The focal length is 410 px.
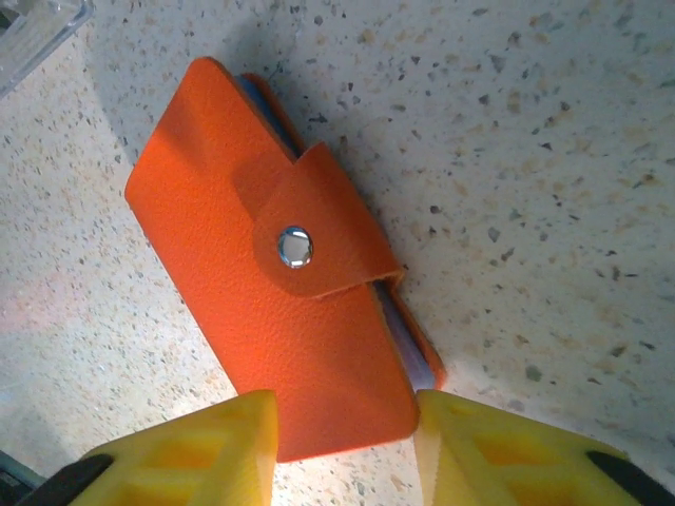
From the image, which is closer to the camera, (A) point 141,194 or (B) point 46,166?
(A) point 141,194

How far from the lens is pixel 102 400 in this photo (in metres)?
0.24

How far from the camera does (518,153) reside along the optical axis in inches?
3.27

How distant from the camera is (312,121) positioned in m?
0.11

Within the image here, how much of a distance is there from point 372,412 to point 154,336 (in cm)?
12.7

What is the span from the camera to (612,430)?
0.09 metres

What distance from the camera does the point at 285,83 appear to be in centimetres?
10.8

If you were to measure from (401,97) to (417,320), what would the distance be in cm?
5.5

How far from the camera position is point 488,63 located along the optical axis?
0.267ft

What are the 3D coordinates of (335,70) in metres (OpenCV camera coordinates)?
(-0.001, -0.045, 0.099)

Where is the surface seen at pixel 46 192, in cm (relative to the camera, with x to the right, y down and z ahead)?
(-14.4, -3.2, 20.1)

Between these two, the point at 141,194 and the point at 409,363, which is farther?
the point at 141,194

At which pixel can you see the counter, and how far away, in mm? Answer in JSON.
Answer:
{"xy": [548, 158], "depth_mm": 80}

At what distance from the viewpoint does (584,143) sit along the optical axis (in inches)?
3.01

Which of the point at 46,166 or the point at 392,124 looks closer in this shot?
the point at 392,124

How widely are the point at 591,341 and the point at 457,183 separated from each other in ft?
0.14

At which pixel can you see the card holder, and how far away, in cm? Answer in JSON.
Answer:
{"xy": [285, 274], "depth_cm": 9.1}

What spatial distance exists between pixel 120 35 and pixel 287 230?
4.17 inches

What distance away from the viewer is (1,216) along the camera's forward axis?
242 mm
